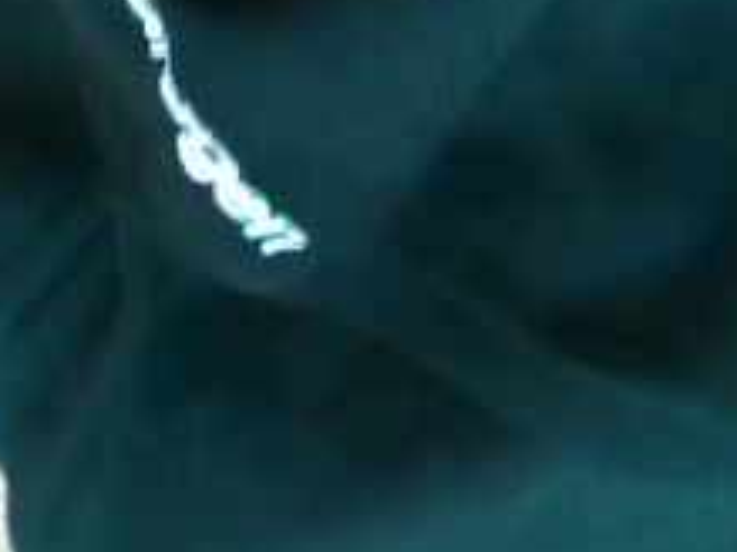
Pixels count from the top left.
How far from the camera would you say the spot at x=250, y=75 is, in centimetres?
15.0 centimetres
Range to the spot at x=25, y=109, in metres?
0.189 metres
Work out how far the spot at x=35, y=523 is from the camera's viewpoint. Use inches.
8.3 inches
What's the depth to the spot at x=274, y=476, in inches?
8.1 inches
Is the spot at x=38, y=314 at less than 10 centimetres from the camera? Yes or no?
no
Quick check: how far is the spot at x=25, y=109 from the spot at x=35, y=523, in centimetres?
8.1 centimetres
